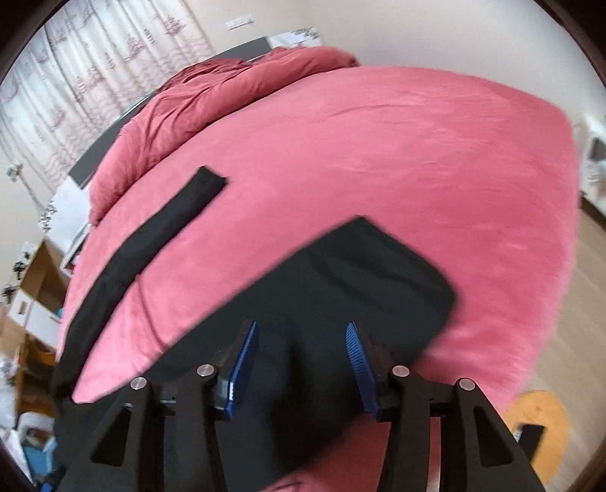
Tell me the distance from the camera to the surface at (117, 195). I need it in cm. No need to be exact.
=> 81 cm.
Which lies at the greater depth: the surface at (200, 282) or the surface at (360, 433)?
=> The surface at (200, 282).
Find the depth of the surface at (191, 206). I need it in cm. No need to be exact.
=> 36 cm.
In this picture, how far from the camera is the surface at (332, 337), in cm? No need to be exact.
=> 17 cm.
